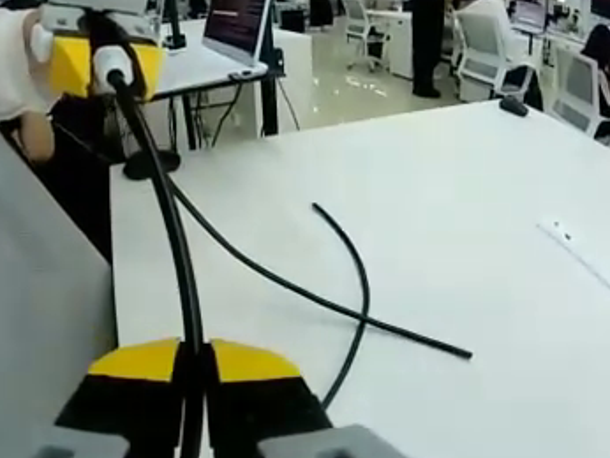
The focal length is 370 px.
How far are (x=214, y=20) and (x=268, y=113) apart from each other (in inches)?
10.08

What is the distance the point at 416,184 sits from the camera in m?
0.582

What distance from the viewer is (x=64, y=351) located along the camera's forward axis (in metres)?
0.261

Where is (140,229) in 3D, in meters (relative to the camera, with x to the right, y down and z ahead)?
(-0.216, 0.004, 0.456)

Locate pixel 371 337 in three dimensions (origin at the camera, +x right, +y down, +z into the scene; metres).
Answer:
(0.067, 0.104, 0.345)

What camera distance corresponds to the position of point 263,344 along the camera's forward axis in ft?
1.088

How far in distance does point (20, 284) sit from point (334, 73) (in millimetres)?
4401

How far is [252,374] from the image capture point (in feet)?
0.310

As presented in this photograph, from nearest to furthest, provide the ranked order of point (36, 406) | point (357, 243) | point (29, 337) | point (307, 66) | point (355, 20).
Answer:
point (36, 406) < point (29, 337) < point (357, 243) < point (307, 66) < point (355, 20)

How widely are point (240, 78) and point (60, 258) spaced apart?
16.10 inches

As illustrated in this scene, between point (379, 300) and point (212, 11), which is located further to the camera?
point (212, 11)

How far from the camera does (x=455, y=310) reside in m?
0.370

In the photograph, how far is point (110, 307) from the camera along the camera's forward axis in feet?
1.194

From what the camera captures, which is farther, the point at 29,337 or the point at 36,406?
the point at 29,337

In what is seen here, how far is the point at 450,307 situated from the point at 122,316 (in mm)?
342

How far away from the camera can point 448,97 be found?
3377 mm

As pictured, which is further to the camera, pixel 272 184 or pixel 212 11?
pixel 212 11

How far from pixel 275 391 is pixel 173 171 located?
567mm

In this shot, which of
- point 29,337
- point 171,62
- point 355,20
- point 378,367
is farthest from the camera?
point 355,20

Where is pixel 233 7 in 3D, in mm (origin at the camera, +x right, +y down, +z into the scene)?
(-122, -440, 638)

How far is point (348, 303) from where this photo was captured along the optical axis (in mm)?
379

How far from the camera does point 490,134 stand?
2.553 feet

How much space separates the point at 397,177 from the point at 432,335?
0.316 meters
